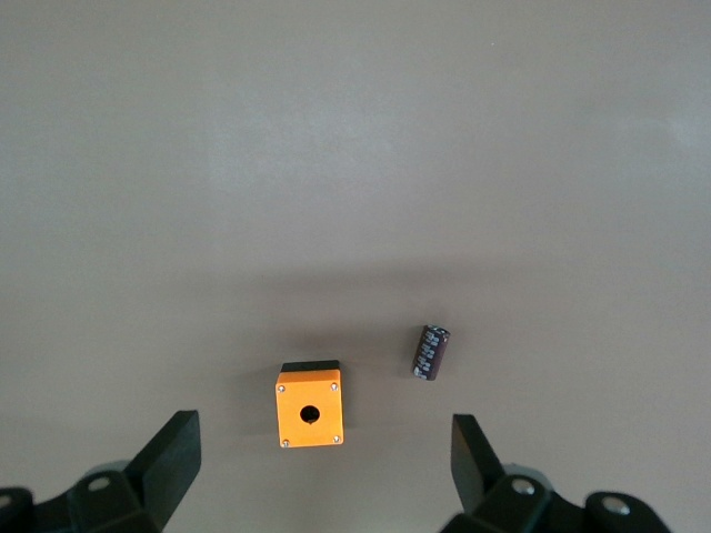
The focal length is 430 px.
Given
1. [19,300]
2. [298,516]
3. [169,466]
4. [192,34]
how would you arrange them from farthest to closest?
[298,516], [19,300], [192,34], [169,466]

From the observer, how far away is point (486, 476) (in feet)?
0.373

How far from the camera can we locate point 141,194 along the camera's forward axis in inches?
19.16

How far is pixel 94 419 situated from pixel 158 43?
17.68 inches

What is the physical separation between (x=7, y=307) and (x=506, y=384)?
2.008 ft

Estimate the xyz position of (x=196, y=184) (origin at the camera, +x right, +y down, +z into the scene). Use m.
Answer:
(-0.185, -0.095, 0.488)

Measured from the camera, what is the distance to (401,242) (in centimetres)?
51.3

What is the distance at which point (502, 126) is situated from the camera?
0.496m

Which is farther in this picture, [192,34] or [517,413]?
[517,413]

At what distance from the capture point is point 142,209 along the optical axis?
49.0 cm

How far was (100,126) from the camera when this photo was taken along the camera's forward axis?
18.58 inches

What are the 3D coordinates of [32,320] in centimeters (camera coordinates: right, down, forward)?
(-38.5, 6.2, 50.3)

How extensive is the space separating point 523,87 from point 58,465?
72.9 centimetres

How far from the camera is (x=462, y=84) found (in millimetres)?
486

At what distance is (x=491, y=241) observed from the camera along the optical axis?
51.9 centimetres

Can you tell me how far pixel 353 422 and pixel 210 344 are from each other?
204 mm

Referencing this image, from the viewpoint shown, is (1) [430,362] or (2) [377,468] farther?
(2) [377,468]

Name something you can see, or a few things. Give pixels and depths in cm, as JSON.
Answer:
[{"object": "small black cylinder", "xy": [431, 350], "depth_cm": 51.4}]
